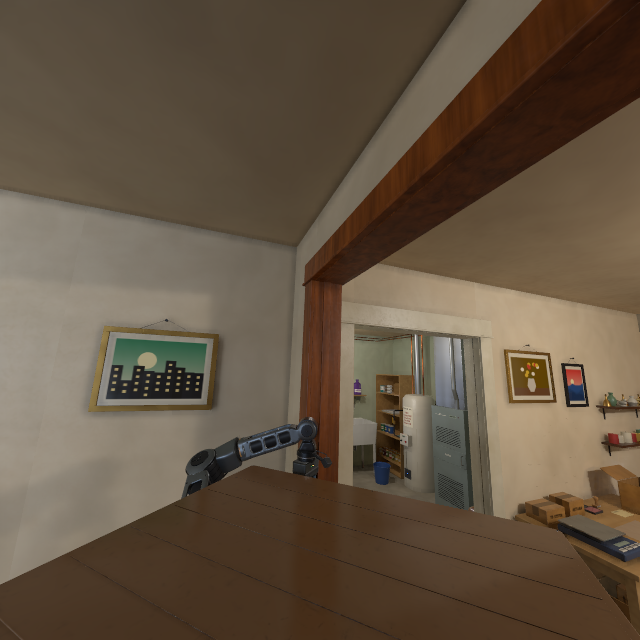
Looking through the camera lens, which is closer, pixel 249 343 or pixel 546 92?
pixel 546 92

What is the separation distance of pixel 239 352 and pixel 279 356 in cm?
22.1

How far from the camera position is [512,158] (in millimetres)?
522

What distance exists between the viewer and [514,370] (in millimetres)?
2188

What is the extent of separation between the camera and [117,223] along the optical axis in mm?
1353

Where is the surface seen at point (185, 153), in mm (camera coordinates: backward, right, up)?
(-971, -482, 597)

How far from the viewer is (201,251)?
4.844ft

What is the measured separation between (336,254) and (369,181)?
10.14 inches

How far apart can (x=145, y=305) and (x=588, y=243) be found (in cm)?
239.7

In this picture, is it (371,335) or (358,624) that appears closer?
(358,624)

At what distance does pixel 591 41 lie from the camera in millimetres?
339

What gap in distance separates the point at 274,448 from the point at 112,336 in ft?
3.128

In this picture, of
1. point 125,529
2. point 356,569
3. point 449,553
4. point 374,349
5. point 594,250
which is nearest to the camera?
point 356,569

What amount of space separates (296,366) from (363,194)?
897 mm

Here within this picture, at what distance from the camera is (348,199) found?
1.010 metres

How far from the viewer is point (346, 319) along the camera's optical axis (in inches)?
67.03

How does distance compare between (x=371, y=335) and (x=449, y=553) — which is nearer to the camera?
(x=449, y=553)

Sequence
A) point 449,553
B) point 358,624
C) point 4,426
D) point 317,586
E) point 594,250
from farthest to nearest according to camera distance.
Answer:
point 594,250 → point 4,426 → point 449,553 → point 317,586 → point 358,624

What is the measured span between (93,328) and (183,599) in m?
1.293

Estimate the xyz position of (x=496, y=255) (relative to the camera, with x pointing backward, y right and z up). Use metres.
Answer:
(-1.702, 1.110, 0.406)

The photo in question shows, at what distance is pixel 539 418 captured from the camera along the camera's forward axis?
2.226 metres

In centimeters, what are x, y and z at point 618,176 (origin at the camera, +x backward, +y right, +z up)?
(-100.9, 111.3, 53.5)

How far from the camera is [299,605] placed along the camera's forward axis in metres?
0.346
